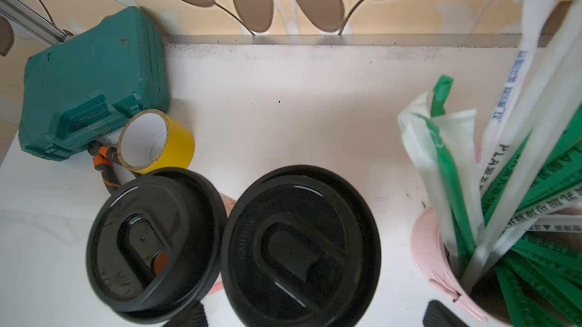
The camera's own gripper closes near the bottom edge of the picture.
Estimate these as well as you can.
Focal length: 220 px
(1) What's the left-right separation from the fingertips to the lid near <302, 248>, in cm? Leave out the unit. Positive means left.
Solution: 0.6
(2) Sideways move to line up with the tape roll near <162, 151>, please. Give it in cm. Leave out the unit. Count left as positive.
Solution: 21.1
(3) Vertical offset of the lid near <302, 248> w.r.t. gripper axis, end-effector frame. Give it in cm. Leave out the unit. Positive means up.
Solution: 1.4
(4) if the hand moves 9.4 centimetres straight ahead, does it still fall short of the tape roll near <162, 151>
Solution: yes
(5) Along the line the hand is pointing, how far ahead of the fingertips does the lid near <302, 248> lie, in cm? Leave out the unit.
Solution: 2.4
